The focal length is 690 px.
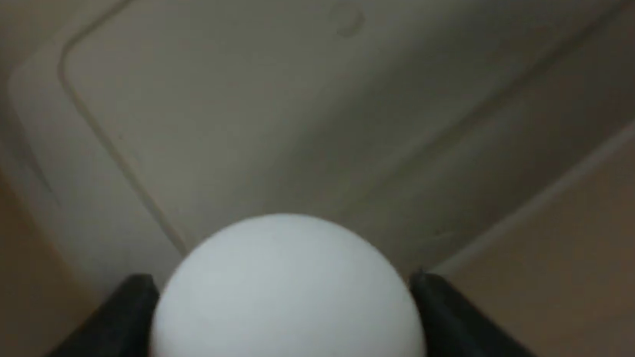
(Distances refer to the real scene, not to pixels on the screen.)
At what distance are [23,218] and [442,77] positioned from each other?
137 mm

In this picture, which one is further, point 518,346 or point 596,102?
point 596,102

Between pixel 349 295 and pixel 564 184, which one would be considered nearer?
pixel 349 295

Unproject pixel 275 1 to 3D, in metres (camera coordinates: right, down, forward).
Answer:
(-0.013, -0.056, 0.217)

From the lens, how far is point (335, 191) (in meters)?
0.212

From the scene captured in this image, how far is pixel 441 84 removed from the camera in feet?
0.705

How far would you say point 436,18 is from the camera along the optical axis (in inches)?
8.52

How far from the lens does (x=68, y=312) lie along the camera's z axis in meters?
0.201

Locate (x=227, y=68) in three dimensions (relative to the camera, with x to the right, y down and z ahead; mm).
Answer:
(-28, -35, 216)

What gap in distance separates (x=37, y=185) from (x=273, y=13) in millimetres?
93

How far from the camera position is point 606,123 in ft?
0.696

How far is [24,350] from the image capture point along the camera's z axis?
176 mm

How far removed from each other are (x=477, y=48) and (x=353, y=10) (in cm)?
4.0

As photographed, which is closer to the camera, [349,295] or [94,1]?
[349,295]

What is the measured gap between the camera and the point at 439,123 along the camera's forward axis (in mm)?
213

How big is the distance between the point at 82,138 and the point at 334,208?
8.2 cm

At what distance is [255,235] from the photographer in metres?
0.104

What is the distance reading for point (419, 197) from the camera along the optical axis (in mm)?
211

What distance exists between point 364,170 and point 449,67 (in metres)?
0.041

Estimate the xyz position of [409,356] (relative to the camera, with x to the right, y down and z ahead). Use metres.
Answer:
(0.013, 0.025, 0.099)

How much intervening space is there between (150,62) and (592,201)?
0.444ft
